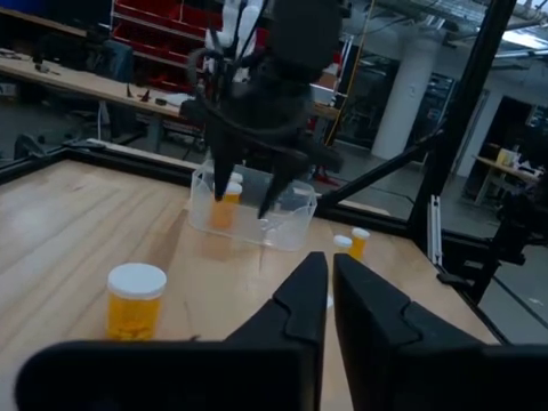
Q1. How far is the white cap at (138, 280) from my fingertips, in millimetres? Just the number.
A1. 233

